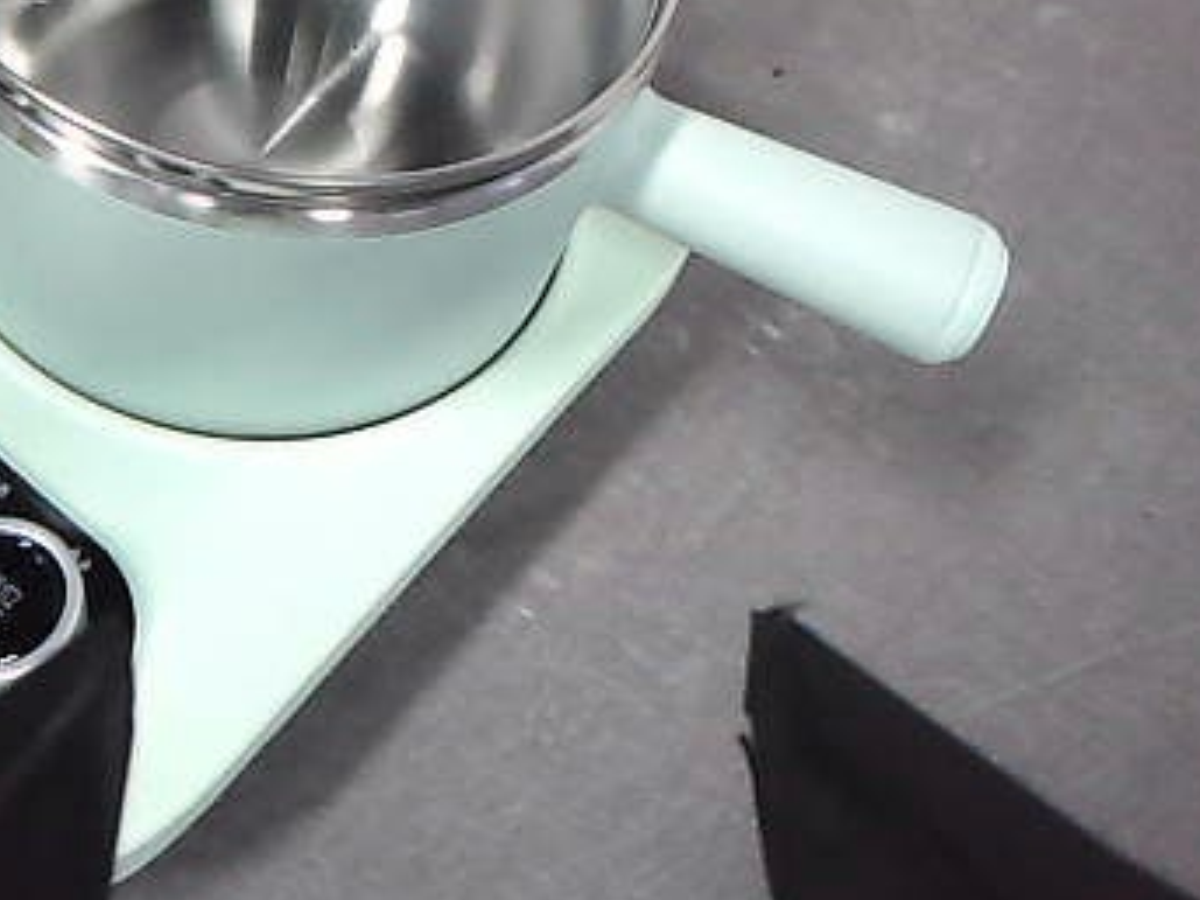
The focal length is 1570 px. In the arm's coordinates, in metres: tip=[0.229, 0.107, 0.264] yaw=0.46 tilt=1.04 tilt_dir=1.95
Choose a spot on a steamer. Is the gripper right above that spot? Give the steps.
Steamer: at (239, 264)
Spot straight below the gripper: below the picture
Error right in the picture ≈ -0.021 m
Error up in the picture ≈ 0.125 m
Picture right, in the arm's axes = (cos(yaw), sin(yaw)) = (cos(0.46), sin(0.46)) = (0.896, 0.444)
Picture up, in the arm's axes = (-sin(yaw), cos(yaw)) = (-0.444, 0.896)
Move = error right × picture right + error up × picture up = -0.021 × (0.896, 0.444) + 0.125 × (-0.444, 0.896) = (-0.074, 0.103) m
Goal = tip + move = (0.229, 0.107) + (-0.074, 0.103) = (0.155, 0.210) m
Distance to move = √((-0.074)² + 0.103²) = 0.127 m
Lined up (within 0.02 m)? 0.127 ≥ 0.02, so no
